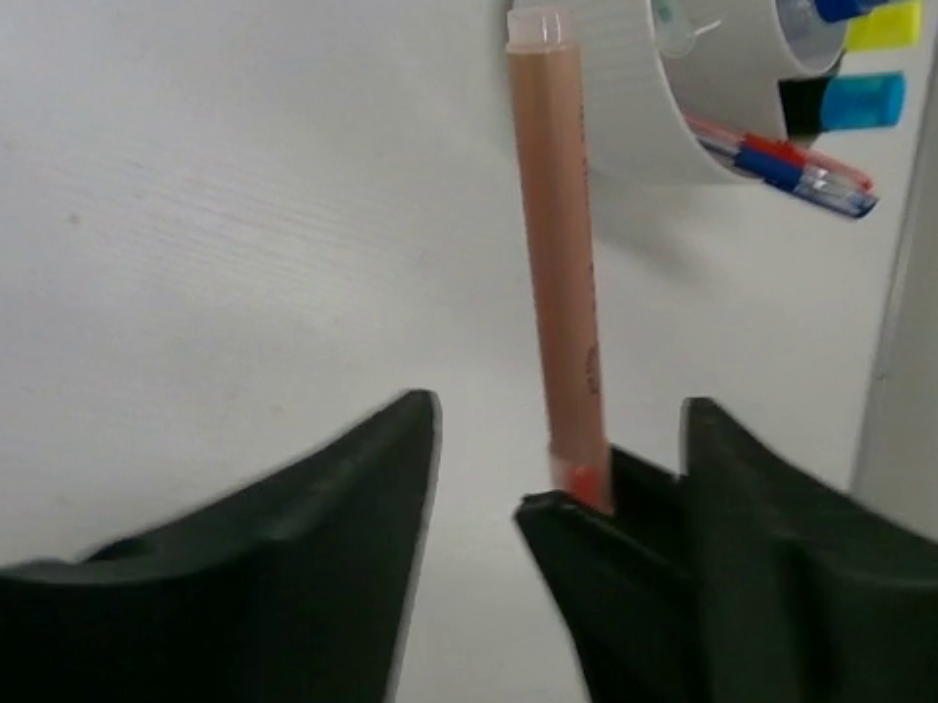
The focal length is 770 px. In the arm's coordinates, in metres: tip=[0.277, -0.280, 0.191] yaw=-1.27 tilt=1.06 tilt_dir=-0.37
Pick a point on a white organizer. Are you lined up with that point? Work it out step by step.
White organizer: pixel (631, 75)
Where the gripper would land if lowered straight down: (203, 327)
Offset right in the image: about 0.127 m
Offset up in the image: about 0.092 m
Image right, in the arm's axes = (cos(yaw), sin(yaw)) = (cos(-1.27), sin(-1.27)) = (0.296, -0.955)
Image up, in the arm's axes = (-sin(yaw), cos(yaw)) = (0.955, 0.296)
Move = offset right * image right + offset up * image up = 0.127 * (0.296, -0.955) + 0.092 * (0.955, 0.296) = (0.125, -0.094) m
Goal = tip + move = (0.277, -0.280) + (0.125, -0.094) = (0.402, -0.374) m
Length of the move = sqrt(0.125^2 + (-0.094)^2) = 0.156 m
Lined up (within 0.02 m)? 0.156 >= 0.02, so no
